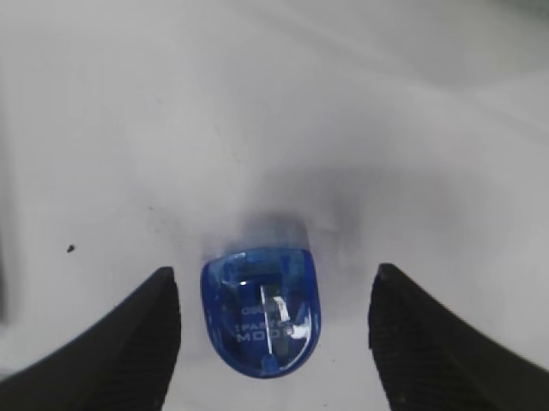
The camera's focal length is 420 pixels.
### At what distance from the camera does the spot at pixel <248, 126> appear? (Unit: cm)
About 13.3cm.

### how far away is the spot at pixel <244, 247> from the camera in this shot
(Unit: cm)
14.3cm from the camera.

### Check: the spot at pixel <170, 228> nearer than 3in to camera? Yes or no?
No.

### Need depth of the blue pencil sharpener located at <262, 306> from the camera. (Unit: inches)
The camera is 5.0in from the blue pencil sharpener located at <262, 306>.

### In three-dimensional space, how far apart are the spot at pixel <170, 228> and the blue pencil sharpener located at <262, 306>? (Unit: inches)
Just about 1.6in.

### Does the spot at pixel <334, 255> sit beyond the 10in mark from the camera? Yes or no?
No.

